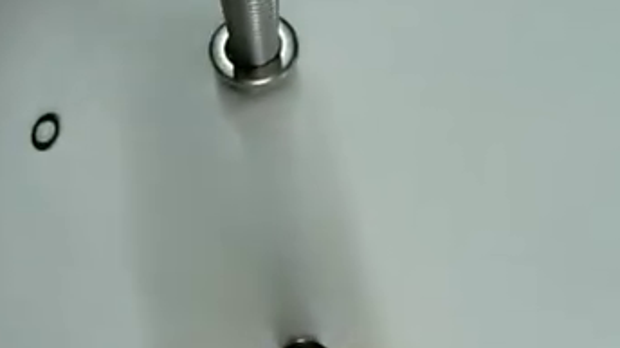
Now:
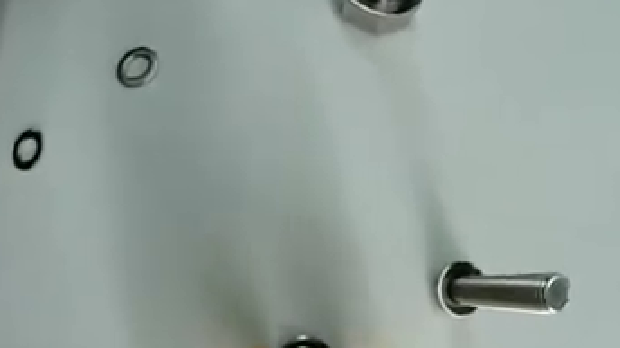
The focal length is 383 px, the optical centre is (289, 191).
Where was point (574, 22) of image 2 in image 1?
[498, 61]
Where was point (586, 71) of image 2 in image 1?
[503, 119]
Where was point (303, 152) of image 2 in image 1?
[173, 218]
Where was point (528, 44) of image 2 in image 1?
[431, 94]
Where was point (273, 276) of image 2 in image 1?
[146, 324]
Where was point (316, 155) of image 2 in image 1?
[184, 221]
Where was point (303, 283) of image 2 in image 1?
[170, 332]
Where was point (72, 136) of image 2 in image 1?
[3, 190]
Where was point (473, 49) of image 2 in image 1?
[359, 106]
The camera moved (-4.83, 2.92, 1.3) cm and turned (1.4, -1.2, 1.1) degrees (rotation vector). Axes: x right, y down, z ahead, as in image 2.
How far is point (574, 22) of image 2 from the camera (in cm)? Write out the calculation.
Same point in image 1: (498, 61)
Lens distortion: too large to triangulate
Depth by eye ~ 15.2 cm
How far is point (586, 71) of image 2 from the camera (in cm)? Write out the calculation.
Same point in image 1: (503, 119)
Lens distortion: too large to triangulate
Depth by eye ~ 14.5 cm
